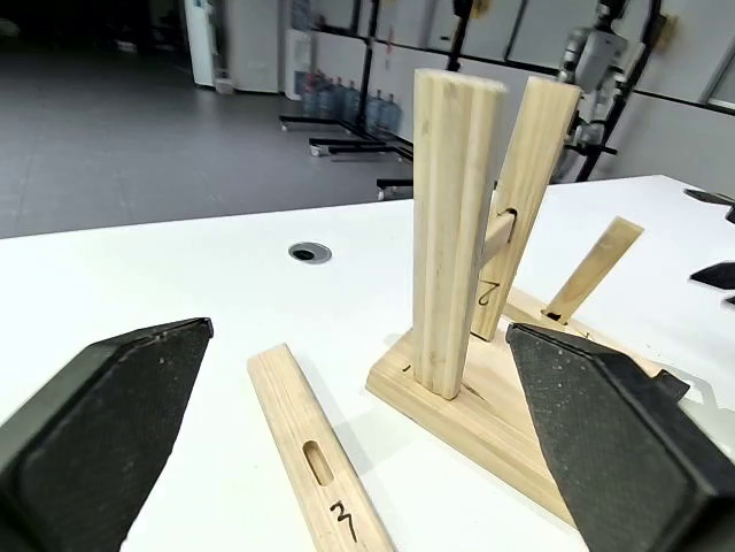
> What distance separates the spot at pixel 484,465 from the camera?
Approx. 25.7cm.
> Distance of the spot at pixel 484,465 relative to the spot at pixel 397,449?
Approx. 6.4cm.
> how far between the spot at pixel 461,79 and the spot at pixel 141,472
Approx. 16.3cm.
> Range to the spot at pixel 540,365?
Approx. 8.3cm.
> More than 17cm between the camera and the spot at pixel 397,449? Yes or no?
Yes.
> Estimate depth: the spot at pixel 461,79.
Approx. 14.0cm.
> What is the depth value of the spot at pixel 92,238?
Approx. 41.0cm.
